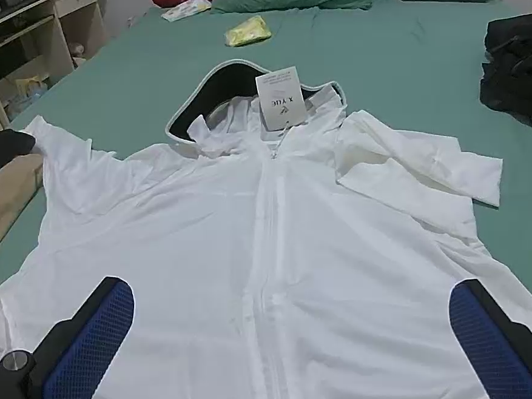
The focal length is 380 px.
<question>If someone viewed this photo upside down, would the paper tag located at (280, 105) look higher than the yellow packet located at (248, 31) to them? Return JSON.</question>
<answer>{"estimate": "yes"}</answer>
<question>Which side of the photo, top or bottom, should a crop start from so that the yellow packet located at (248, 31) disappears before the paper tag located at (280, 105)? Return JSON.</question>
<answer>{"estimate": "top"}</answer>
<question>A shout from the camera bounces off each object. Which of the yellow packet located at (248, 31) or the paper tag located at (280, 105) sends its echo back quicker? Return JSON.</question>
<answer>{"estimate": "the paper tag"}</answer>
